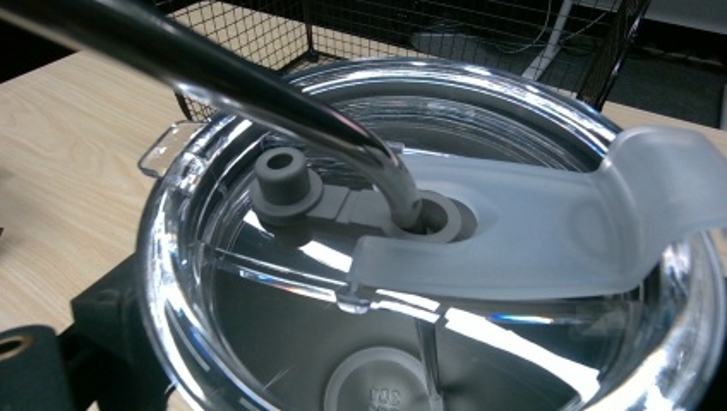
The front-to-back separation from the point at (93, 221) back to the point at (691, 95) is 116.7 cm.
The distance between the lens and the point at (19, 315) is 24.7 cm.
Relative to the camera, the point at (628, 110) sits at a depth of 40.4 cm.
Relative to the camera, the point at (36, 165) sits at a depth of 34.6 cm.
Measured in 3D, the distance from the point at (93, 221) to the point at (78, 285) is 6.0 cm.
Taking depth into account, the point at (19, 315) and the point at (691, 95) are 202.3 cm apart.
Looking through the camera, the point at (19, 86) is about 43.8 cm away.
